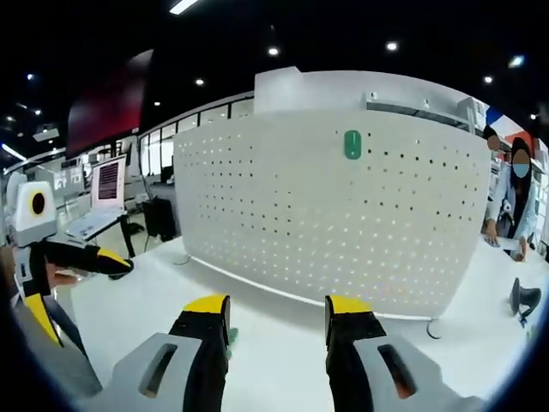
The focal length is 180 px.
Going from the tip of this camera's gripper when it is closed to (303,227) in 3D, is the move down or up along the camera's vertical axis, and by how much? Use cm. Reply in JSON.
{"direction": "up", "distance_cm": 2.8}

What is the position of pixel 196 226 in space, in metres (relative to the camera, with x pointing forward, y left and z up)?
(0.450, 0.217, -0.037)

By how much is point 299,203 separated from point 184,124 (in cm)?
525.5

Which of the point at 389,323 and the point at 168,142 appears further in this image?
the point at 168,142

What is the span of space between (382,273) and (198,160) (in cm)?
44.9

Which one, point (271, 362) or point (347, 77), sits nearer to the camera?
point (271, 362)

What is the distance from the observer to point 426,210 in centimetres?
21.0

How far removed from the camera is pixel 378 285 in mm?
275

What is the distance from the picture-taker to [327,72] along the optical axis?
6.905 ft

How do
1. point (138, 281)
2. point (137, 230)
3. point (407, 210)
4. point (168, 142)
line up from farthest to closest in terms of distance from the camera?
1. point (168, 142)
2. point (137, 230)
3. point (138, 281)
4. point (407, 210)

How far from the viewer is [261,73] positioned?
232.5cm

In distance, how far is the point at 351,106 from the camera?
2135 millimetres

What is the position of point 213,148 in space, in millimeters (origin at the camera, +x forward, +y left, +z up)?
(356, 138, 138)

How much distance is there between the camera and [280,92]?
7.642ft

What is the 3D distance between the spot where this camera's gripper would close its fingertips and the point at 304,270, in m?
0.219

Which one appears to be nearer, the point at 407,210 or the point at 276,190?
the point at 407,210

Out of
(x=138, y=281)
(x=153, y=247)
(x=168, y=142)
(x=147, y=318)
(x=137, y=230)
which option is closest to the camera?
(x=147, y=318)

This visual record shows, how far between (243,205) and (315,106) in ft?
8.552

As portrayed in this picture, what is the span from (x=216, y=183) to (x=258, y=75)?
9.670 feet

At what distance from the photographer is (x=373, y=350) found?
4.4cm

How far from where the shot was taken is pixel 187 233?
0.480 m

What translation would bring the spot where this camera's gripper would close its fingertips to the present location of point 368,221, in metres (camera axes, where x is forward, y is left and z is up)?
(0.132, -0.132, 0.041)

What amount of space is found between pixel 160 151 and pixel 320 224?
19.720 feet

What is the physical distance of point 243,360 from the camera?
0.692 feet

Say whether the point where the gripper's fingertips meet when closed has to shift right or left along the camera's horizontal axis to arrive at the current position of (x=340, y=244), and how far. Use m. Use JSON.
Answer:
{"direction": "right", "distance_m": 0.096}

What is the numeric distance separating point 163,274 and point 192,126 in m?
4.802

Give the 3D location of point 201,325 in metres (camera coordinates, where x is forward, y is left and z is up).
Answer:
(0.065, 0.034, -0.051)
